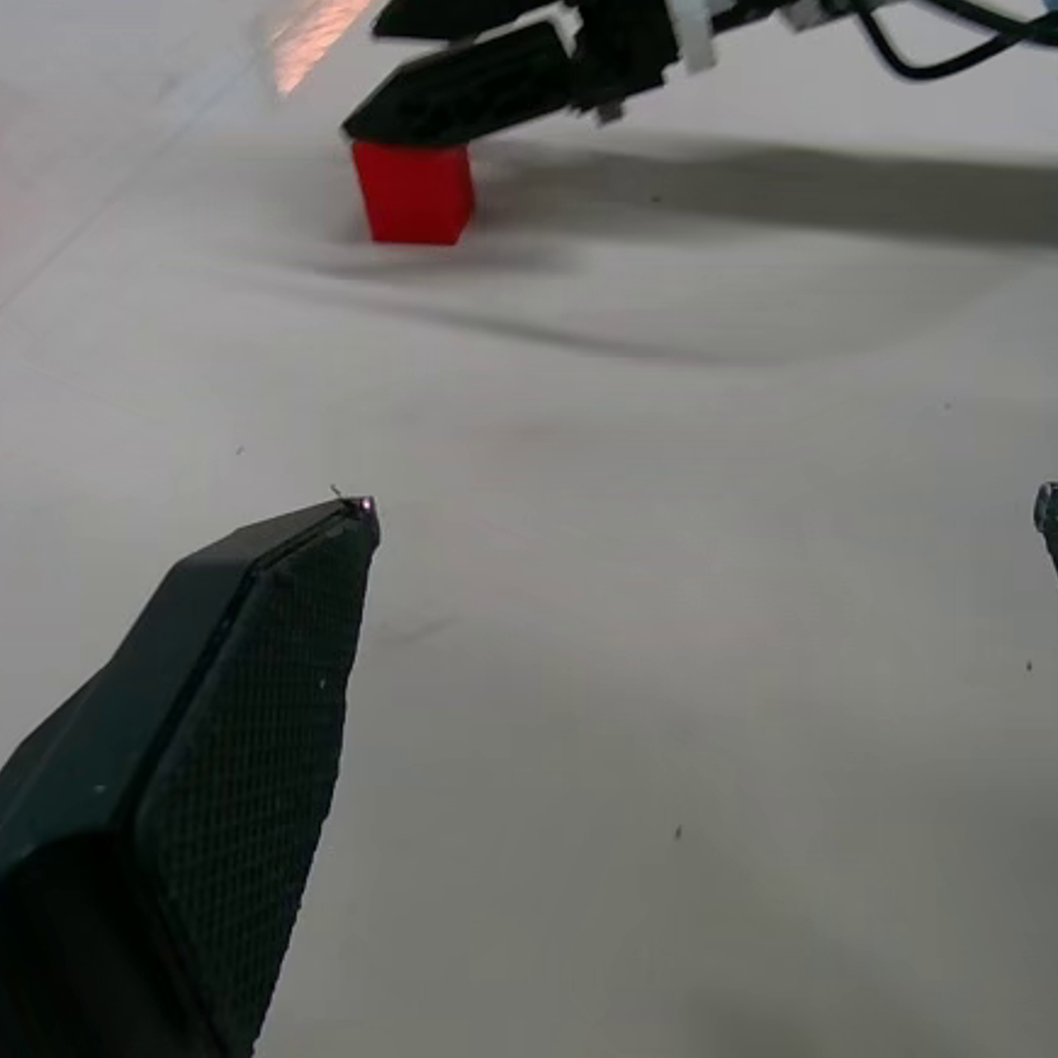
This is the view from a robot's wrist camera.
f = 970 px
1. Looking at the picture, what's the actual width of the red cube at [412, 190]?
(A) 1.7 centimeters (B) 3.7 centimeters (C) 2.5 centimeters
B
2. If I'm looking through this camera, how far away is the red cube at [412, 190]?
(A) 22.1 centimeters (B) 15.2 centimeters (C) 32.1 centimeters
C
